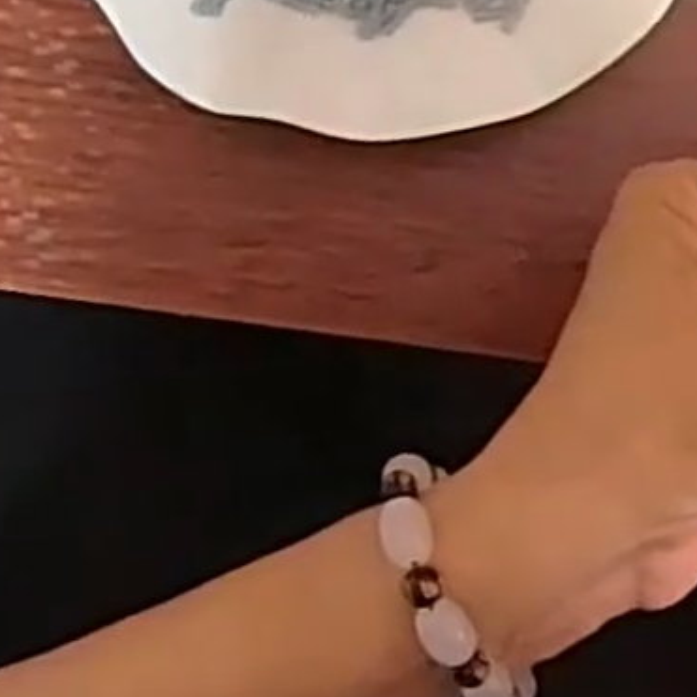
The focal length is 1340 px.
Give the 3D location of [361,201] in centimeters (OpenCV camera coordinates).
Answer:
(0.4, -3.9, 35.6)

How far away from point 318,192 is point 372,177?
1.5 cm

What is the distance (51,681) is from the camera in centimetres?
29.8

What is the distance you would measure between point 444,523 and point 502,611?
0.022 meters

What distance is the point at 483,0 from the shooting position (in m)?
0.352

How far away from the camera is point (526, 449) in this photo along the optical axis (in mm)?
272

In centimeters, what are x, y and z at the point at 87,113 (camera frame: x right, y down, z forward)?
(-7.1, -6.4, 36.4)

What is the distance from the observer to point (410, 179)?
1.168ft

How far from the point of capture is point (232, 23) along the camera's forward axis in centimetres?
34.8

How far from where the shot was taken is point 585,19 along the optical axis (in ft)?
1.153

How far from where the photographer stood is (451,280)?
0.362 meters

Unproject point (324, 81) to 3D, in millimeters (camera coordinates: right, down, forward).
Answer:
(-6, -70, 348)

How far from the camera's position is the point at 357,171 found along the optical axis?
354 mm

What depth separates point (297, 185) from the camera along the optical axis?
0.355 metres

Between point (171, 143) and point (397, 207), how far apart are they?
0.063m
